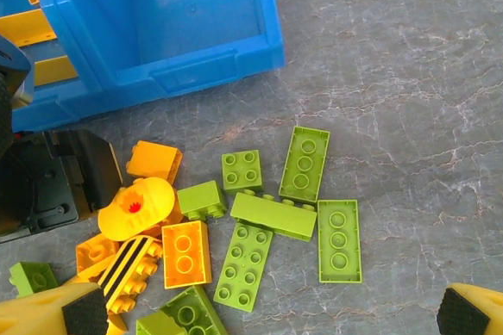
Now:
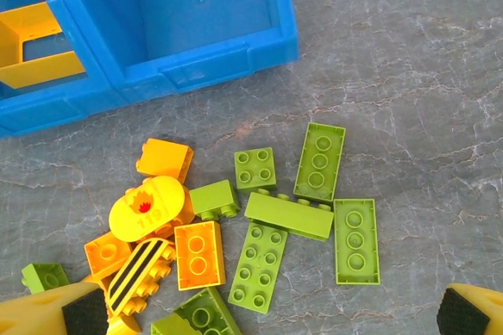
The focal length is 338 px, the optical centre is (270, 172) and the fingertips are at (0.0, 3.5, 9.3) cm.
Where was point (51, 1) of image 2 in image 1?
[45, 7]
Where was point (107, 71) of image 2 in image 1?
[99, 75]
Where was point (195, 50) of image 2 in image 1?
[184, 55]
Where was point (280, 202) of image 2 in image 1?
[265, 203]
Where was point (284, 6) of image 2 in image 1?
[270, 14]
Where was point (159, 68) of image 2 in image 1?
[149, 72]
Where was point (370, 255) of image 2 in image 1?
[353, 254]
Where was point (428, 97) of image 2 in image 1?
[410, 103]
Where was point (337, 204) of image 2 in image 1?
[321, 205]
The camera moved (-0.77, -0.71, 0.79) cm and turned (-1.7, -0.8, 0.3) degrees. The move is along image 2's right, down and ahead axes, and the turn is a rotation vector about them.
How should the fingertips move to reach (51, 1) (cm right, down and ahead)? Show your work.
Same point in image 1: (45, 7)
Lens distortion: small
With the camera's turn undone = (45, 7) rotated by (1.7, 0.8, -0.3) degrees = (48, -3)
Disparity in y = -3 - 1 = -4 px, too small to triangulate
Estimated depth ≈ 22.2 cm
Right of the camera ≈ -14.6 cm
Down from the camera ≈ -11.4 cm
From the fingertips = (right, down, depth) - fingertips = (-14.6, -11.4, 22.2) - (0.0, 3.5, 9.3) = (-14.6, -14.9, 12.9) cm
Between the fingers? no
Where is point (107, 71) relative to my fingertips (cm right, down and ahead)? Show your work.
Same point in image 1: (99, 75)
Lens distortion: small
With the camera's turn undone = (99, 75) rotated by (1.7, 0.8, -0.3) degrees = (103, 66)
Disparity in y = 66 - 71 = -5 px, too small to triangulate
Estimated depth ≈ 25.9 cm
Right of the camera = (x - centre x) × depth / focal length = (107 - 270) × 25.9 / 338 = -12.5 cm
Down from the camera = (y - centre y) × depth / focal length = (71 - 172) × 25.9 / 338 = -7.7 cm
From the fingertips = (right, down, depth) - fingertips = (-12.5, -7.7, 25.9) - (0.0, 3.5, 9.3) = (-12.5, -11.2, 16.6) cm
Between the fingers? no
